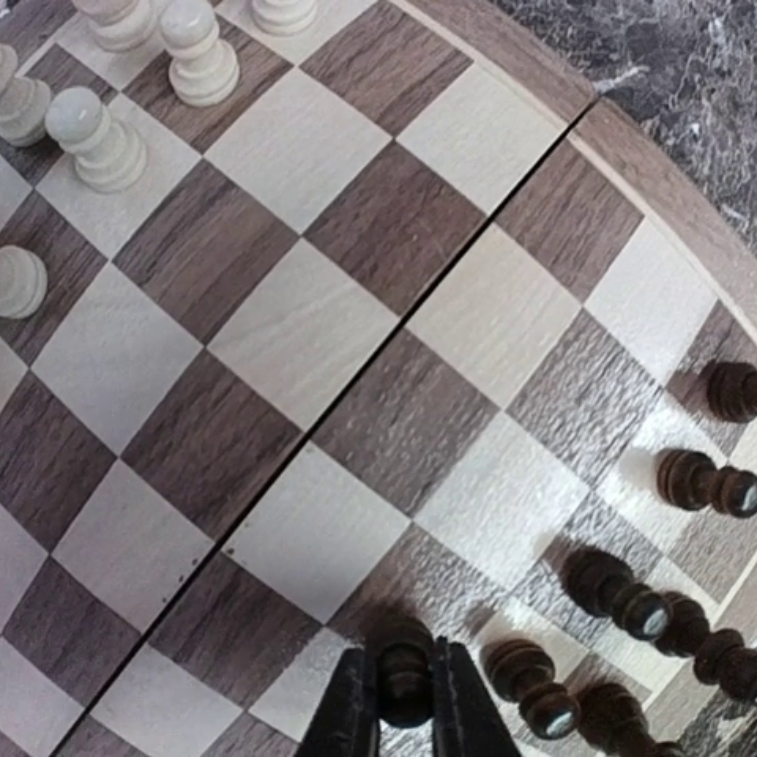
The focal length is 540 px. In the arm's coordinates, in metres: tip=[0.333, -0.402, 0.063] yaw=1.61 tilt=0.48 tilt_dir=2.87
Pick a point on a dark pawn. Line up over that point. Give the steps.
Dark pawn: at (521, 669)
Going straight down, the gripper lands at: (406, 667)
Error right in the image ≈ 0.028 m
Error up in the image ≈ -0.010 m
Image right, in the arm's axes = (cos(yaw), sin(yaw)) = (cos(1.61), sin(1.61)) = (-0.039, 0.999)
Image up, in the arm's axes = (-sin(yaw), cos(yaw)) = (-0.999, -0.039)
Move = error right × image right + error up × image up = 0.028 × (-0.039, 0.999) + (-0.010) × (-0.999, -0.039) = (0.009, 0.028) m
Target = tip + move = (0.333, -0.402) + (0.009, 0.028) = (0.342, -0.374) m
Distance to move = √(0.009² + 0.028²) = 0.029 m
Lined up to begin with (within 0.02 m)? 0.029 ≥ 0.02, so no
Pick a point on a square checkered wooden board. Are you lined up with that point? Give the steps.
Square checkered wooden board: at (377, 354)
Going straight down, the gripper lands at: (406, 667)
Error right in the image ≈ -0.002 m
Error up in the image ≈ 0.060 m
Image right, in the arm's axes = (cos(yaw), sin(yaw)) = (cos(1.61), sin(1.61)) = (-0.039, 0.999)
Image up, in the arm's axes = (-sin(yaw), cos(yaw)) = (-0.999, -0.039)
Move = error right × image right + error up × image up = -0.002 × (-0.039, 0.999) + 0.060 × (-0.999, -0.039) = (-0.060, -0.004) m
Target = tip + move = (0.333, -0.402) + (-0.060, -0.004) = (0.273, -0.406) m
Distance to move = √((-0.060)² + (-0.004)²) = 0.060 m
Lined up (within 0.02 m)? 0.060 ≥ 0.02, so no
